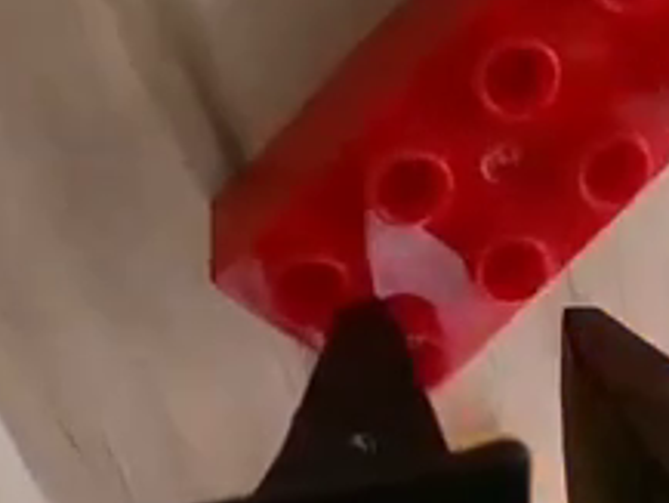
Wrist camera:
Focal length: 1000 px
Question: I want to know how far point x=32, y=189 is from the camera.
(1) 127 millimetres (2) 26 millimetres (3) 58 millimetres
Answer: 1

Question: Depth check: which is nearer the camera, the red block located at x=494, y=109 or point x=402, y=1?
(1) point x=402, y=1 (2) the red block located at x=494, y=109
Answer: 2

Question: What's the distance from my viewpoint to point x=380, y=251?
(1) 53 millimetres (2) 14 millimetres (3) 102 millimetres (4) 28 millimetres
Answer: 3

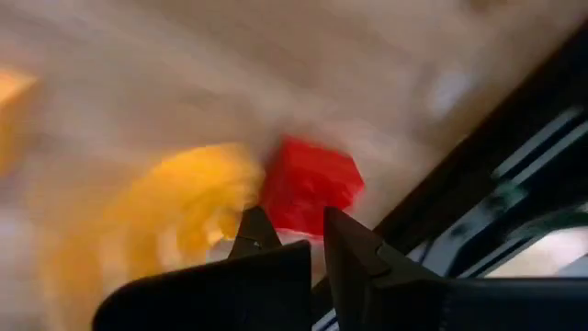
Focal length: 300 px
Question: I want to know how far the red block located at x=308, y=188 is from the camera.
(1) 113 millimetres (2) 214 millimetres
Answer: 1

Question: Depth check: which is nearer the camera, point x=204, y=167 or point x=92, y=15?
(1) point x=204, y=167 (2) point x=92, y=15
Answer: 2

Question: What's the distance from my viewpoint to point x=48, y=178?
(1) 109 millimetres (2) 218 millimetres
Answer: 1

